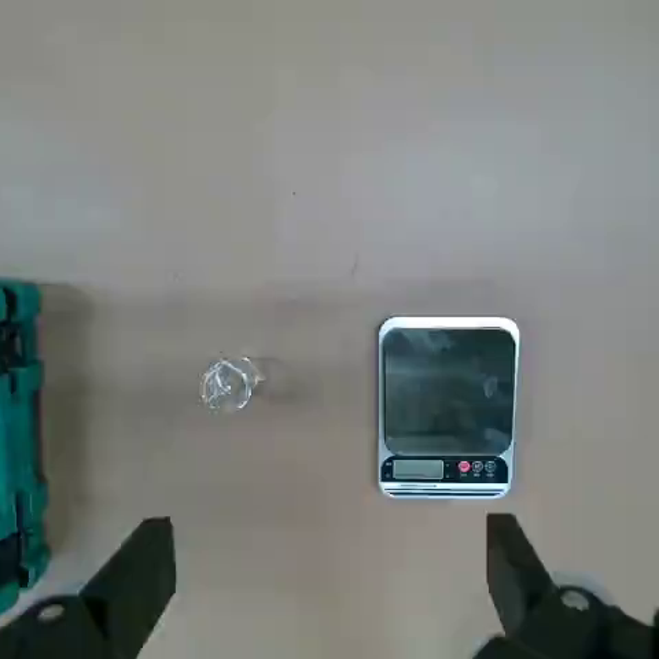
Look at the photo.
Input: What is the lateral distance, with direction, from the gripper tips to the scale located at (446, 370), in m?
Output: right by 0.093
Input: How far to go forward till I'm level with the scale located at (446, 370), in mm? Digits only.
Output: 401
